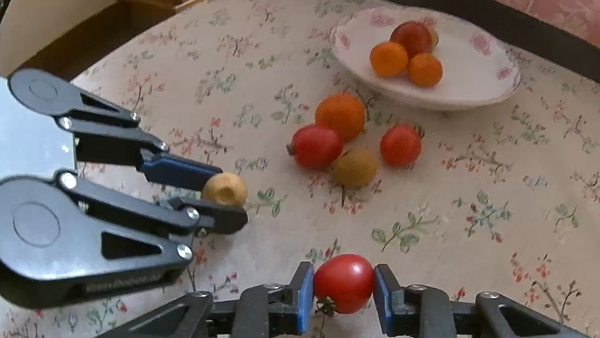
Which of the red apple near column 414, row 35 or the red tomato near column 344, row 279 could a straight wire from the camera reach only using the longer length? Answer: the red apple
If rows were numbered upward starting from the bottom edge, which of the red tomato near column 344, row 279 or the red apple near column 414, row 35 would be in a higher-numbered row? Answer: the red apple
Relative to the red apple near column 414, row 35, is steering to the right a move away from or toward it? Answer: toward
